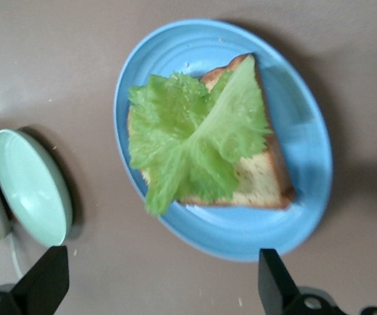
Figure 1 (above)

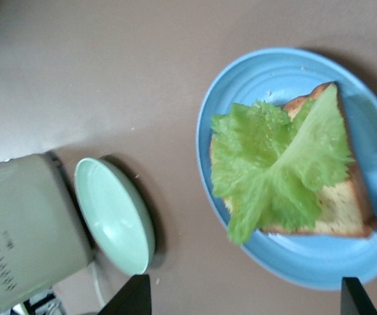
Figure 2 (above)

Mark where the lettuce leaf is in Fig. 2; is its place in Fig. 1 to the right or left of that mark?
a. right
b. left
b
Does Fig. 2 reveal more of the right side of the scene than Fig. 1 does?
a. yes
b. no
b
